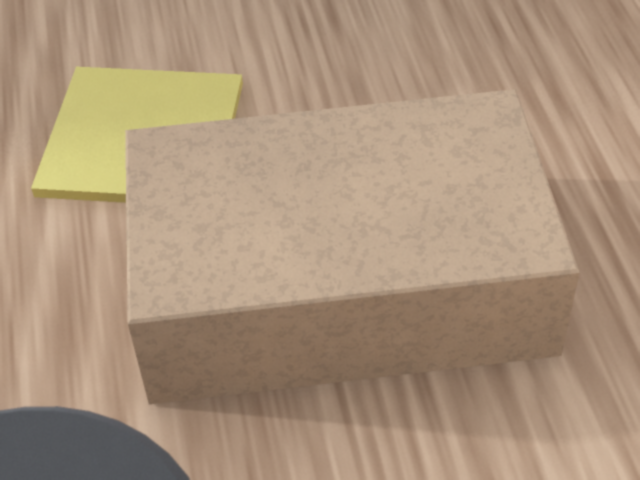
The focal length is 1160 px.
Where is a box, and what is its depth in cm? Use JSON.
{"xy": [342, 246], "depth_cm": 30.1}
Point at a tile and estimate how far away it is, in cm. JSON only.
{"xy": [114, 108], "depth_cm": 38.9}
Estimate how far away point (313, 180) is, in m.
0.32
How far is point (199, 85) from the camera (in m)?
0.40
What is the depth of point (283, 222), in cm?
30.7
